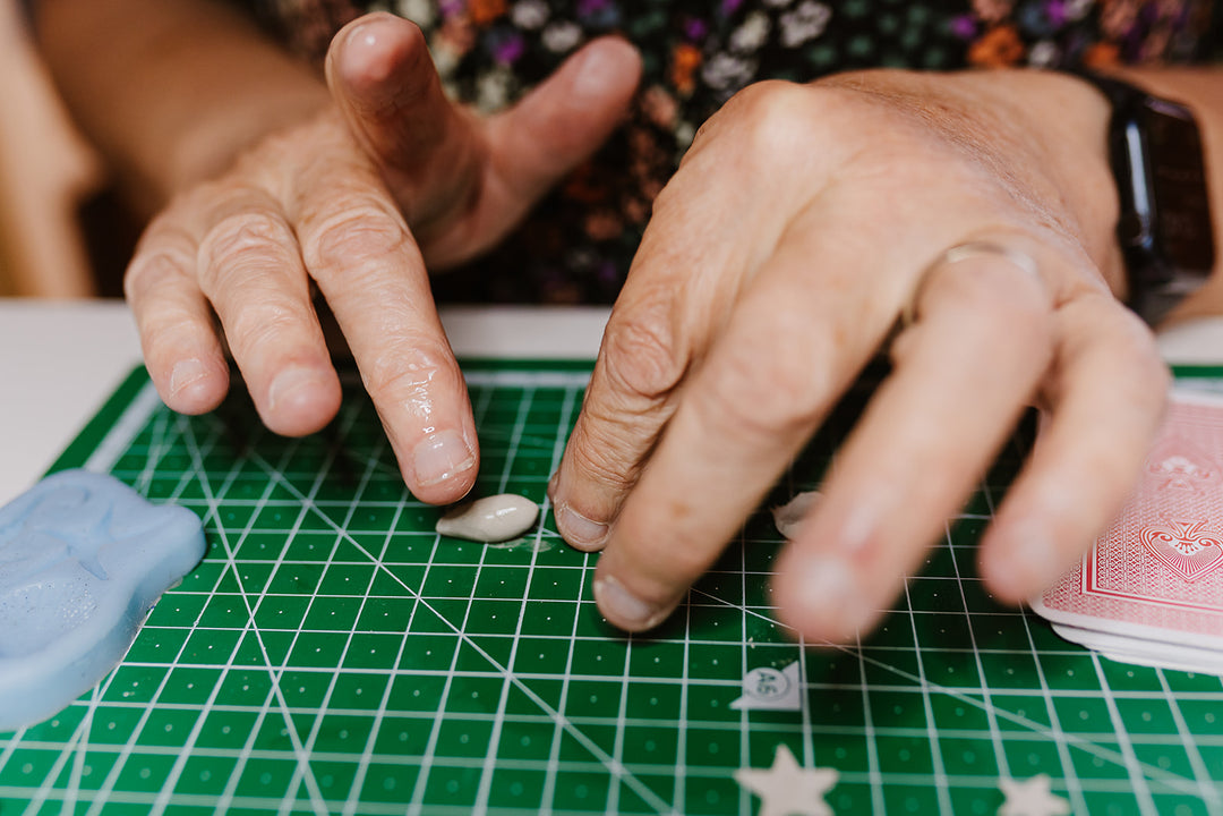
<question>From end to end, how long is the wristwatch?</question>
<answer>43 mm</answer>
